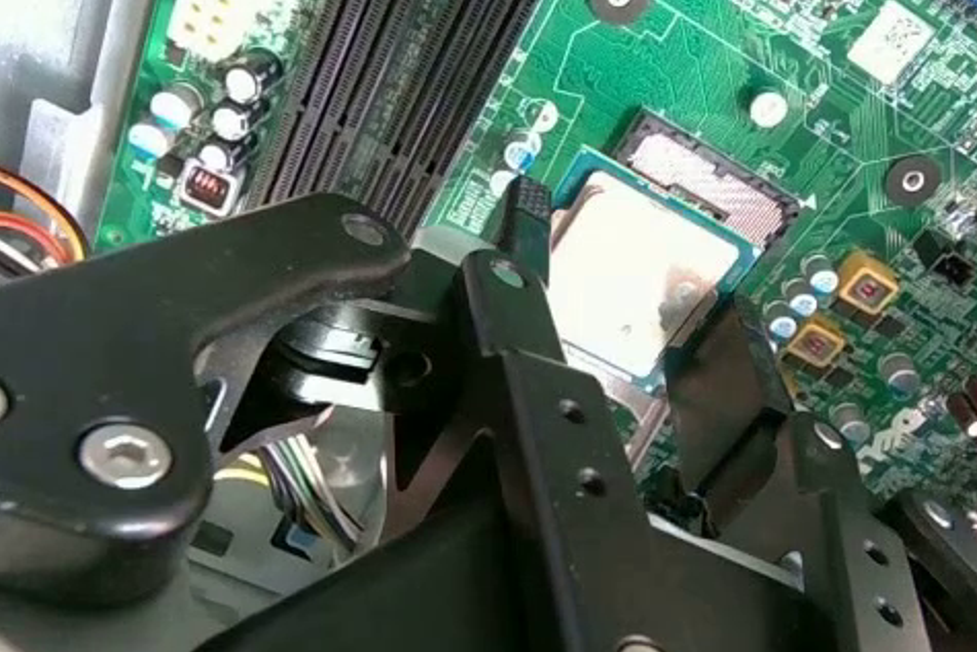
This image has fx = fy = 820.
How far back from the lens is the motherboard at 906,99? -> about 16.6 cm
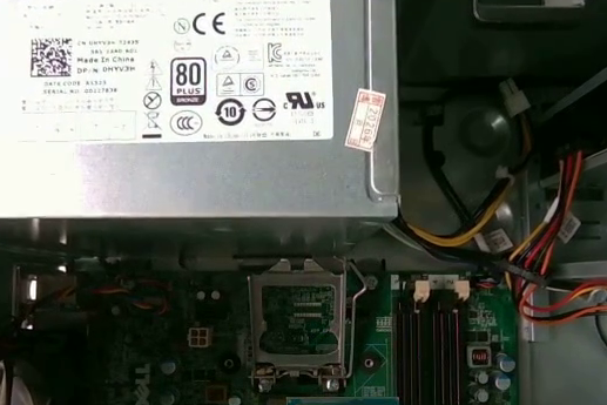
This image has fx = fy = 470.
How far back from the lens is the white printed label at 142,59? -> about 11.4 cm
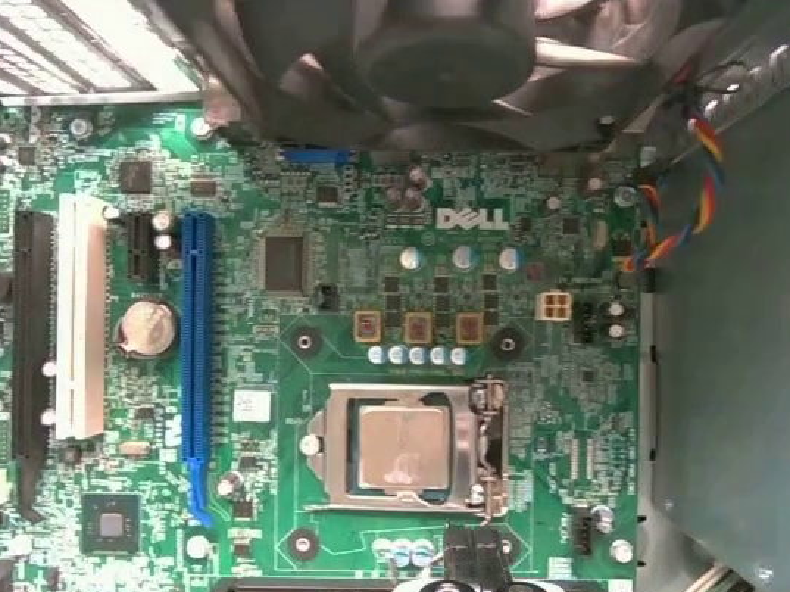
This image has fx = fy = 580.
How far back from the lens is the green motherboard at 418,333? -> about 20.9 cm
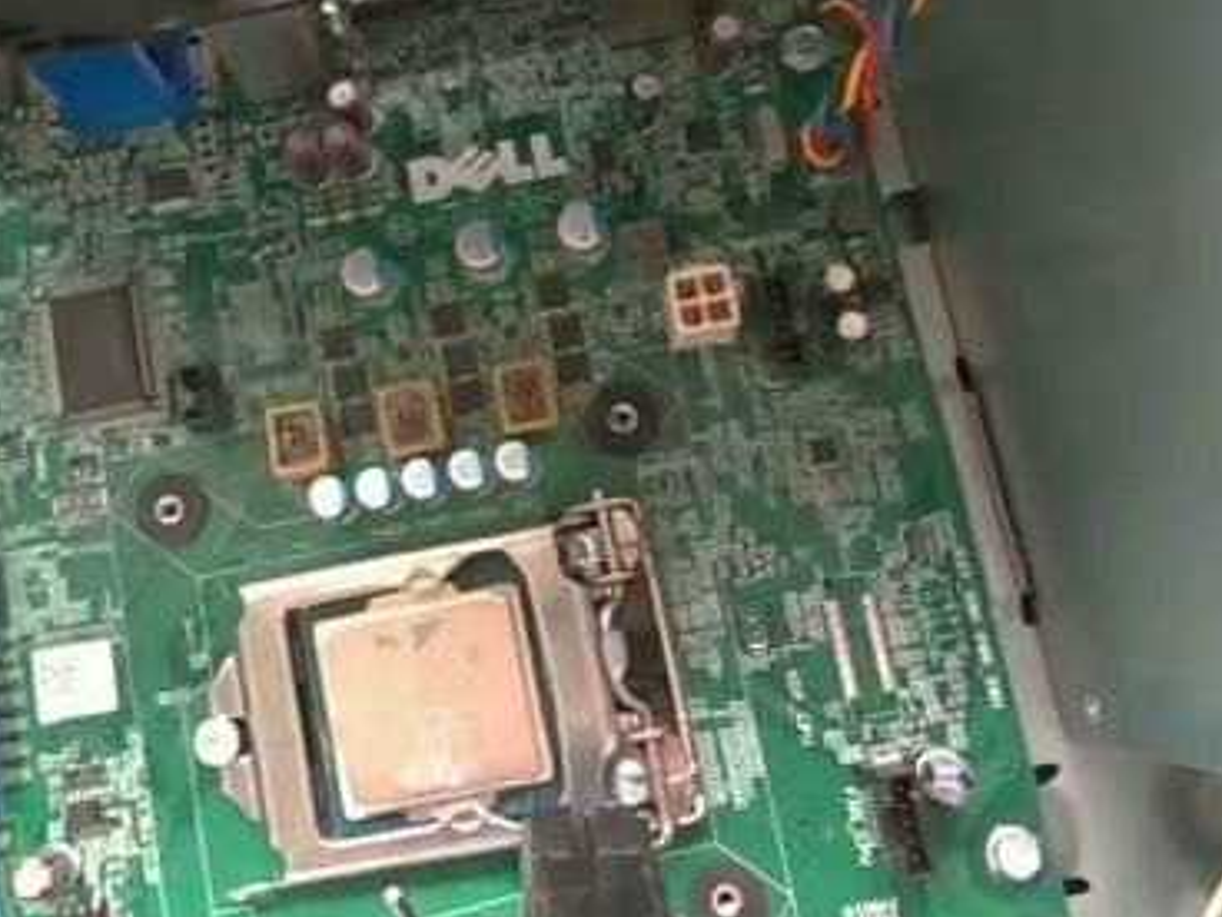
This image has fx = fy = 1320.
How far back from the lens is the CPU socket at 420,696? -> about 20.0 cm
